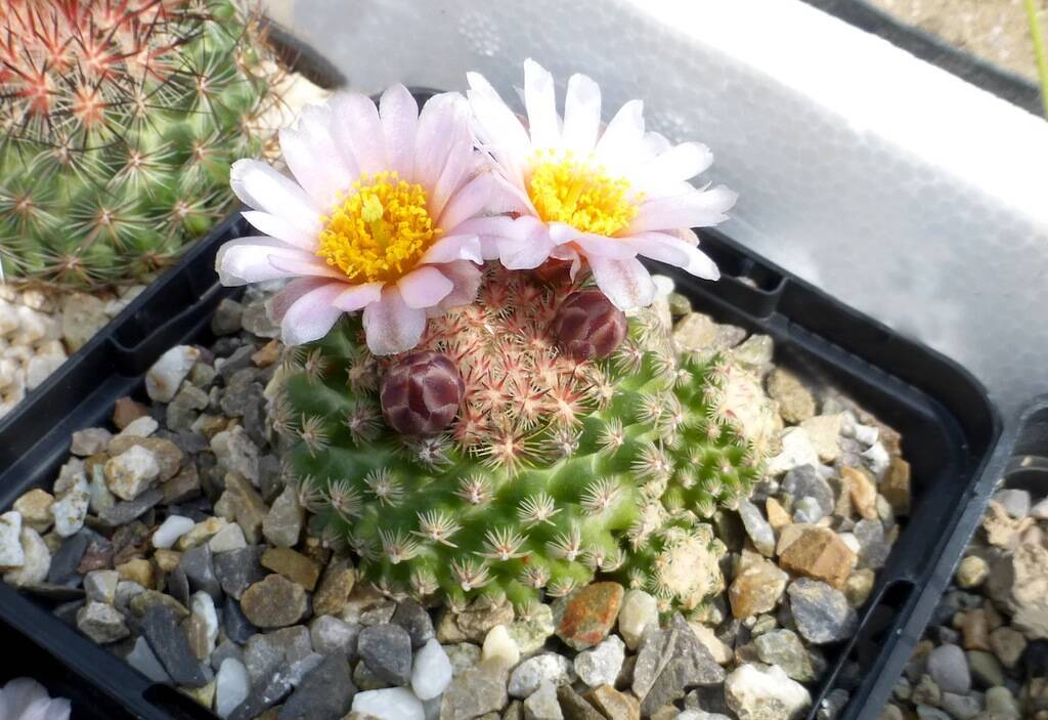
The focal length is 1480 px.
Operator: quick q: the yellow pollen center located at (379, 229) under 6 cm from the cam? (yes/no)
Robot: No.
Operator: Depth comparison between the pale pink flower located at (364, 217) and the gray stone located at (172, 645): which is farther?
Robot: gray stone
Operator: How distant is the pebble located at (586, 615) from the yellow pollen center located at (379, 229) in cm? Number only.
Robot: 5.5
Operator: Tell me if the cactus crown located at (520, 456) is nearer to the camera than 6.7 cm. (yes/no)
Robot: No.
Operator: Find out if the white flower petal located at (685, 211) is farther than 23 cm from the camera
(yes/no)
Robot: No.
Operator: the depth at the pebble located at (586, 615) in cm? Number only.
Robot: 17.1
